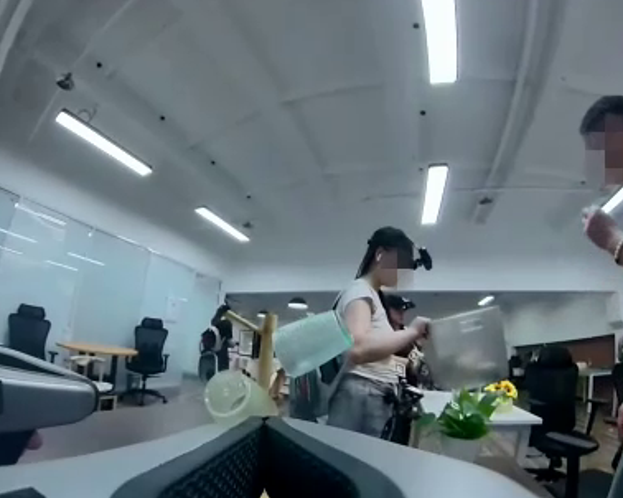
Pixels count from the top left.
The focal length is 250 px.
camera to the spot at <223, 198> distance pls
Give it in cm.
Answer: I'd estimate 443.1 cm.
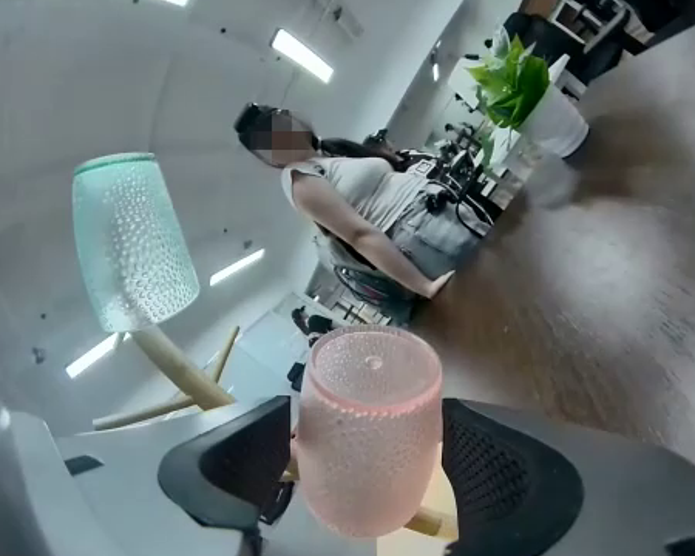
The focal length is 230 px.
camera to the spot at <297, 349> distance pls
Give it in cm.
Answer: I'd estimate 420.9 cm.
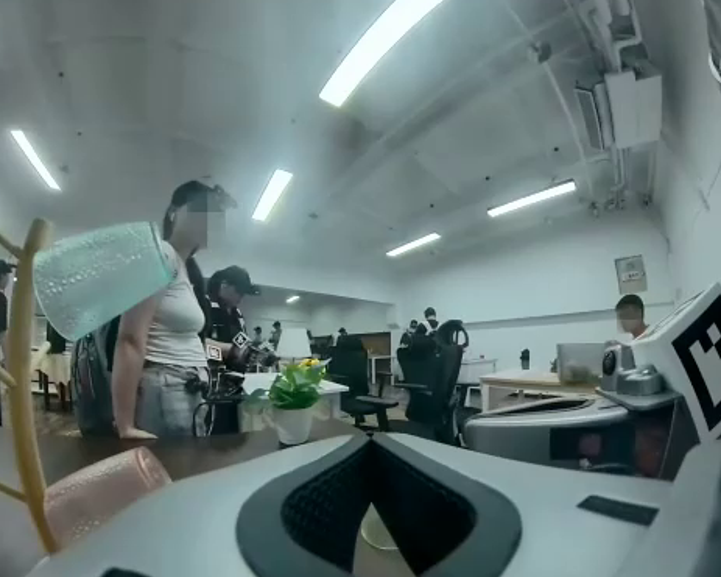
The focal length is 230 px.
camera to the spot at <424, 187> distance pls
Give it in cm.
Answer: I'd estimate 357.1 cm.
